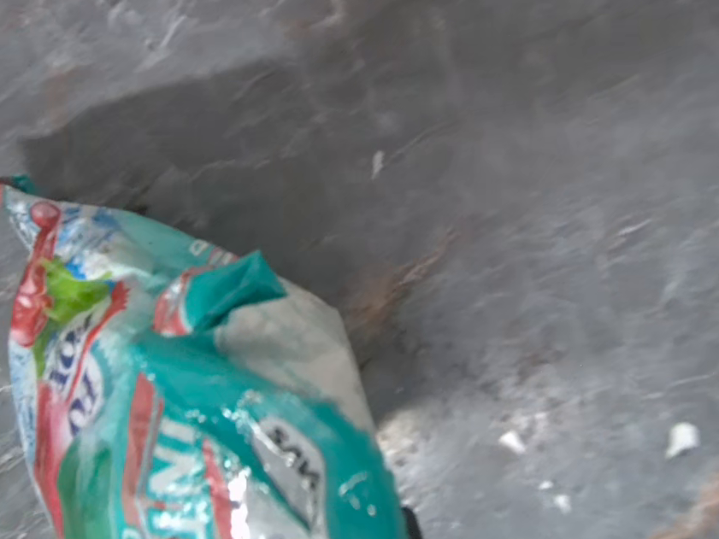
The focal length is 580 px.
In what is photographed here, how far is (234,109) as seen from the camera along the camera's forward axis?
148mm

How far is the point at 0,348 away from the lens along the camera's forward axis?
181 millimetres

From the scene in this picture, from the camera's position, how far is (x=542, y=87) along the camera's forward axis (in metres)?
0.14

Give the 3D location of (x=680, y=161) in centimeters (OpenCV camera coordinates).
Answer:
(8.1, -2.6, 13.9)

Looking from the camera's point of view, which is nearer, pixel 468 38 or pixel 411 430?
pixel 468 38

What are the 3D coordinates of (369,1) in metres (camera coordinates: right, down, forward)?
(0.003, -0.061, 0.135)

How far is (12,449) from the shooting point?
19.3cm

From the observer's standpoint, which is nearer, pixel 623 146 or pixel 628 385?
pixel 623 146

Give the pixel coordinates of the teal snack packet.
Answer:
(176, 444)

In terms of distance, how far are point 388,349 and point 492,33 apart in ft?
0.28

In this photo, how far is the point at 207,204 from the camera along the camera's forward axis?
158mm

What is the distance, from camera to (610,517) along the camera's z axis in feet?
0.57

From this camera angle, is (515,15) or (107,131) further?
(107,131)

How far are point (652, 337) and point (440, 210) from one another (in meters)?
0.07

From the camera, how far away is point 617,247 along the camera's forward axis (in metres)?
0.15

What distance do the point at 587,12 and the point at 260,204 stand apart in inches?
3.73

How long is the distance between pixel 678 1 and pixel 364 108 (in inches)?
3.11

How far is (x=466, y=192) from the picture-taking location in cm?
14.8
